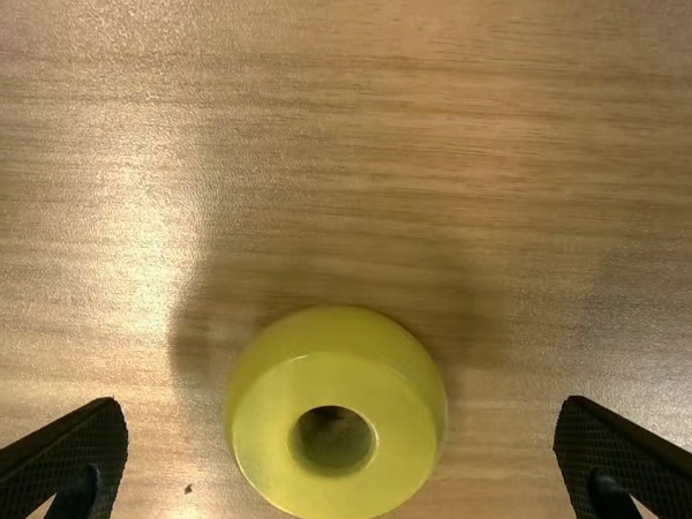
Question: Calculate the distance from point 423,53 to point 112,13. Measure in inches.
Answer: About 2.4 in

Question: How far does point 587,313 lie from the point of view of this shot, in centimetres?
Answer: About 10.4 cm

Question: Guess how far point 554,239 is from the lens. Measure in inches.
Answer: About 3.9 in

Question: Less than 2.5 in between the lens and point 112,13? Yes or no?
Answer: No

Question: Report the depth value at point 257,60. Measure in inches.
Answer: About 3.5 in

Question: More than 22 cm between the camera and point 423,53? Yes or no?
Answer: No

